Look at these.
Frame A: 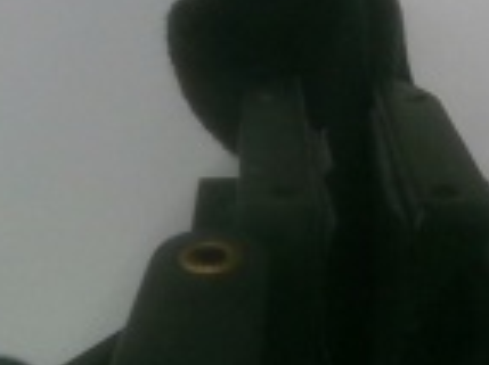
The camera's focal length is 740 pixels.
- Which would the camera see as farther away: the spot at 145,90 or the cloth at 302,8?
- The spot at 145,90.
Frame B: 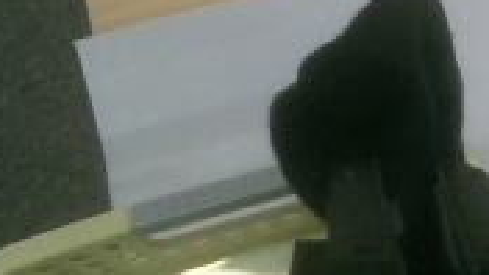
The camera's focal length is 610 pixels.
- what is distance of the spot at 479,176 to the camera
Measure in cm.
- About 10.6 centimetres.
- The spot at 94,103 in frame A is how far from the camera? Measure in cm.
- About 25.6 centimetres.
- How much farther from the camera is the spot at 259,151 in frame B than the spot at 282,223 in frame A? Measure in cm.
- 26.6 centimetres.
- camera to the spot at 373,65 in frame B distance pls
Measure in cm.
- About 11.4 centimetres.
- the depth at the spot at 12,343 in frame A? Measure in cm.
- About 23.9 centimetres.
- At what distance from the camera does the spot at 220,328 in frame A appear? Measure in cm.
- About 6.4 centimetres.
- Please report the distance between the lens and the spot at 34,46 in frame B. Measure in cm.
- About 122.6 centimetres.
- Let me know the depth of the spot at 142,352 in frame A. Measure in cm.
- About 6.2 centimetres.
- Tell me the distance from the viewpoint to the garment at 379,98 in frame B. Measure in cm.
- About 11.5 centimetres.
